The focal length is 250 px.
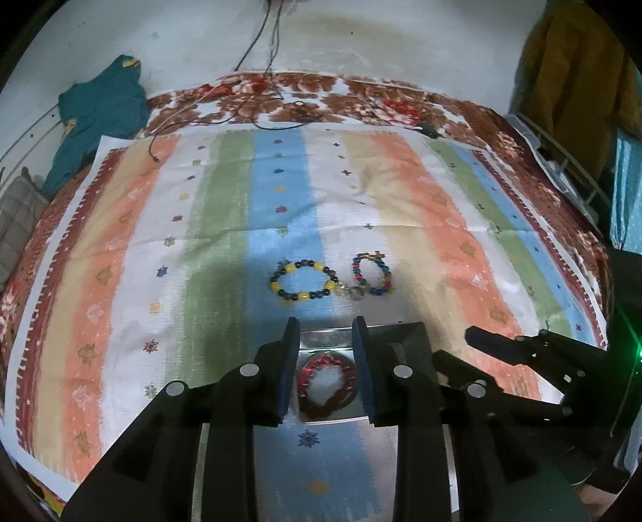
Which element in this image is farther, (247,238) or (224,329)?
(247,238)

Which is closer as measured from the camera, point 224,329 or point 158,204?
point 224,329

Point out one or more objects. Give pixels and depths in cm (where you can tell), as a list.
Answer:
- red floral blanket (361, 96): 71.1 cm
- red bead bracelet (321, 358)
- grey cushion (16, 217)
- shiny metal tray (325, 337): 25.2 cm
- striped cloth (441, 225): 42.4 cm
- teal garment (100, 116)

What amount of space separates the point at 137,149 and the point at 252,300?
58.4cm

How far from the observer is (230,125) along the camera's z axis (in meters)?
0.566

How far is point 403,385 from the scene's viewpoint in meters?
0.073

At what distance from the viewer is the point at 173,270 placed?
30.5 cm

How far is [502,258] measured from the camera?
1.325ft

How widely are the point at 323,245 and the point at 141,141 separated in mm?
632

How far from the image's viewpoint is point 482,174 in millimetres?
602

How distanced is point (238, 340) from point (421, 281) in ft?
0.873

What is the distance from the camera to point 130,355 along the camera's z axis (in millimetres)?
224

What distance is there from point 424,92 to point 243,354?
3.649 feet

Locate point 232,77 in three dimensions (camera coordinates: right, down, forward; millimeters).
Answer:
(-342, -686, 664)

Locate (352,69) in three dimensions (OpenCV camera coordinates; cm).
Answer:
(10.5, -75.4, 72.7)

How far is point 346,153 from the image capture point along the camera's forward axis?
0.527 meters

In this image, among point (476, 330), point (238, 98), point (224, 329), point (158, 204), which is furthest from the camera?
point (238, 98)

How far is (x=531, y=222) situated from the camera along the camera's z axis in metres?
0.510
